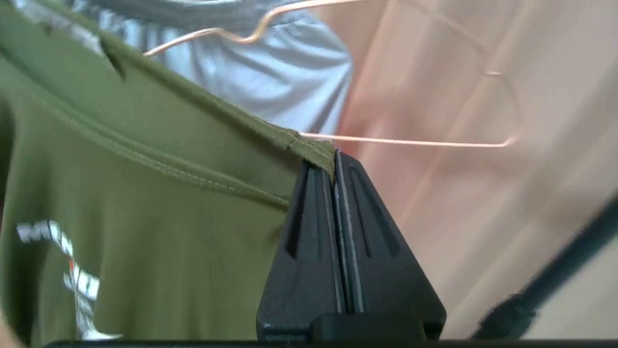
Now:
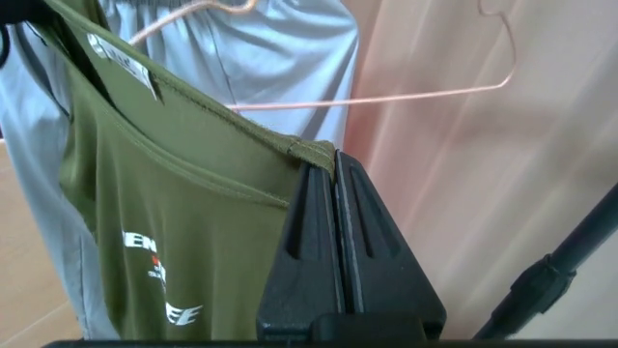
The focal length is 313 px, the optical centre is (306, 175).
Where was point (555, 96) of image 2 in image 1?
[530, 140]
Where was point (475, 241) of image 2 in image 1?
[452, 271]
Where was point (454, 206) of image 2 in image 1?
[433, 236]
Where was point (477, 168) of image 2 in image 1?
[457, 202]
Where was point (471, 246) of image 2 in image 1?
[448, 276]
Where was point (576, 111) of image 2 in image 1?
[549, 156]
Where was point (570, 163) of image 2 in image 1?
[542, 203]
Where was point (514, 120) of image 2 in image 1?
[492, 159]
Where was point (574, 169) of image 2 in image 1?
[545, 209]
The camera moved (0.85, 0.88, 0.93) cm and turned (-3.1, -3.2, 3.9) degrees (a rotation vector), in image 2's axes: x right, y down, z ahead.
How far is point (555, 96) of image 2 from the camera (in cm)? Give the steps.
In image 1: (530, 140)
Lens distortion: small
With the camera's turn undone = (530, 140) rotated by (3.1, 3.2, -3.9) degrees = (556, 104)
Parallax in y = 104 - 96 = 8 px, too small to triangulate
Depth by eye: about 40.9 cm
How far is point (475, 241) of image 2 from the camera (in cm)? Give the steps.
In image 1: (452, 271)
Lens distortion: small
With the camera's turn undone = (452, 271) rotated by (3.1, 3.2, -3.9) degrees = (477, 244)
Parallax in y = 244 - 241 = 3 px, too small to triangulate
Depth by eye: about 55.4 cm
